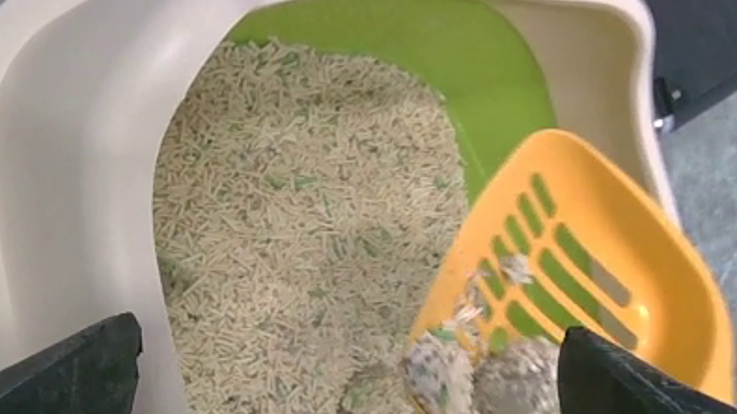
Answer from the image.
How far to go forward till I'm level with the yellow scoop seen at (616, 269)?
I'd say 7.6cm.
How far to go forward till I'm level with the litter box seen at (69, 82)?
I'd say 5.6cm.
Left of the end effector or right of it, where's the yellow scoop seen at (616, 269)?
Going by the photo, right.
